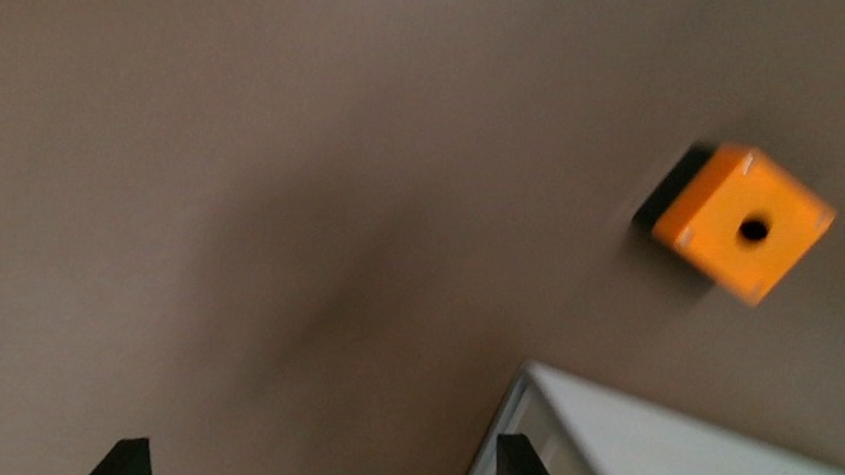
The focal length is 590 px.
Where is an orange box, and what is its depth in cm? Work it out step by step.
Position in the image: (739, 220)
Edge pixels: (697, 265), (777, 164)
Size in pixels = sqrt((777 - 697)^2 + (265 - 164)^2) = 129 px
Actual size ≈ 8.0 cm
Distance from the camera = focal length * actual size / size in pixels = 590 * 8.0 / 129 = 36.6 cm
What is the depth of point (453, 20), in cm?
40.4
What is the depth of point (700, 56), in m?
0.411
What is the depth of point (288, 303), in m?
0.458
